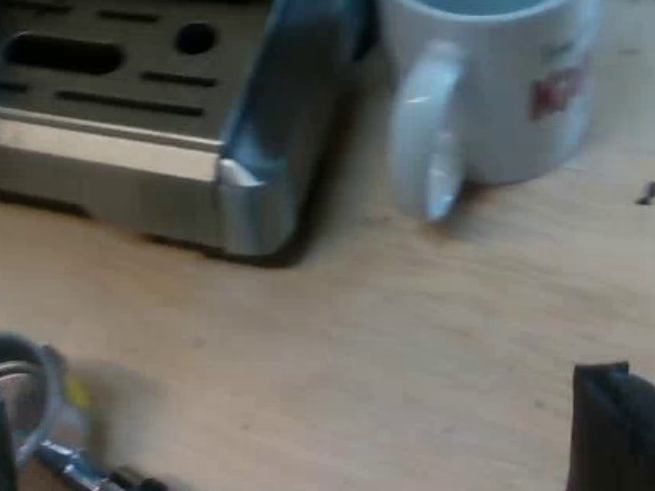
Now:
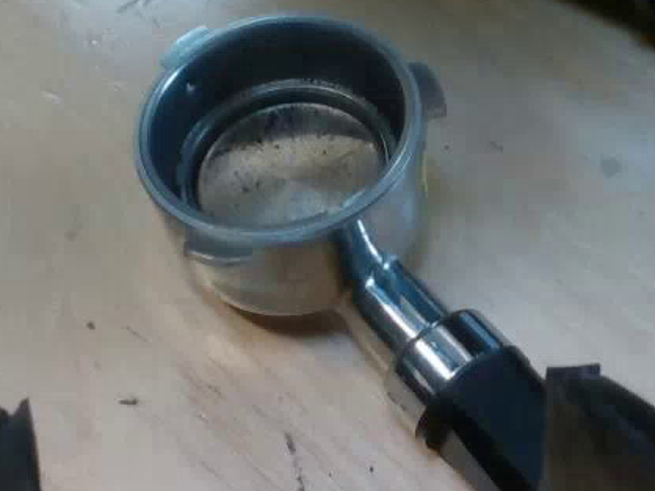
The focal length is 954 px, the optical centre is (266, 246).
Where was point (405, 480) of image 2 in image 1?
out of view
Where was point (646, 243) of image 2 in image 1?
[224, 381]
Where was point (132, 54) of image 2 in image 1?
out of view
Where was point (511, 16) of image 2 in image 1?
[124, 265]
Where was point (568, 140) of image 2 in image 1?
[171, 333]
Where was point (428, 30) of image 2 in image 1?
[78, 290]
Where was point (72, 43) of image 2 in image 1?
out of view
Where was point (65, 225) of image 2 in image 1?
out of view
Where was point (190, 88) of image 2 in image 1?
out of view
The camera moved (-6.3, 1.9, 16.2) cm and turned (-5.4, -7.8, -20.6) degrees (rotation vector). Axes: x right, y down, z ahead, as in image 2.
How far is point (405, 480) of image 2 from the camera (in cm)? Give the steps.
Same point in image 1: out of view, so can't triangulate
Estimated depth ≈ 19.4 cm
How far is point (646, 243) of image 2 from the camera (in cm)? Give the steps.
Same point in image 1: (224, 381)
Lens distortion: small
Corrected for the turn = (224, 381) rotated by (5.4, 7.8, 20.6) degrees = (323, 292)
Disparity in x = 323 - 646 = -323 px
Pixels from centre = 323 - 266 = 57 px
Depth = (focal length * move right - pixels from centre * move ahead) / disparity = (954 * (-6.3) - 57 * 16.2) / (-323) = (-6010.2 - 923.4) / (-323) = -6933.6 / (-323) = 21.5 cm
